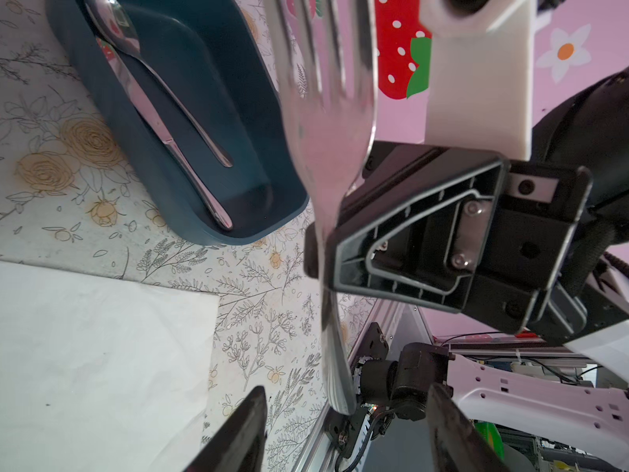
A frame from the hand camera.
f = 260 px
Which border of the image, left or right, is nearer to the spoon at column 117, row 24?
Left
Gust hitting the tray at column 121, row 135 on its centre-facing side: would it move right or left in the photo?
Left
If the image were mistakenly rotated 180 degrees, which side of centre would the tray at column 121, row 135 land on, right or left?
Right
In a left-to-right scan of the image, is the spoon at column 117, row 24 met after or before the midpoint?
Before
